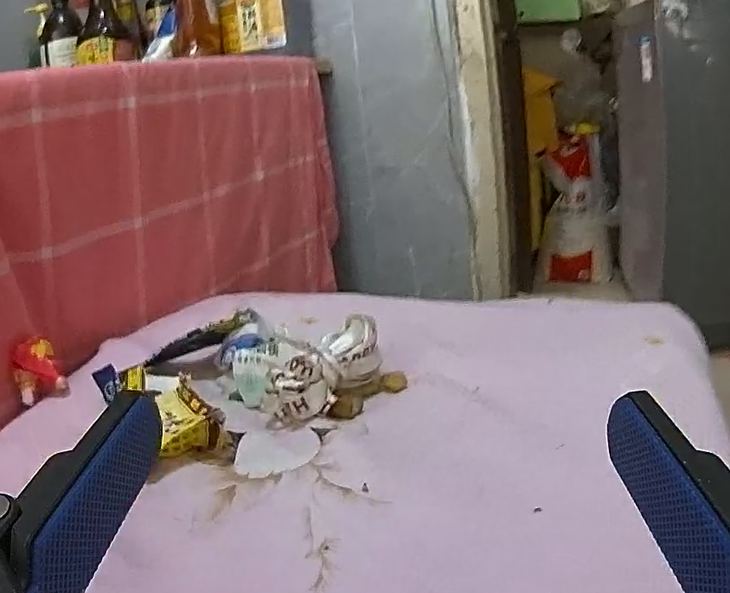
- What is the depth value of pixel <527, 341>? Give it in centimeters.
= 36.6
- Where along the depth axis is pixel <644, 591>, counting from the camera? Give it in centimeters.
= 16.0
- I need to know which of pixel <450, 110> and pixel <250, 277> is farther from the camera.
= pixel <450, 110>
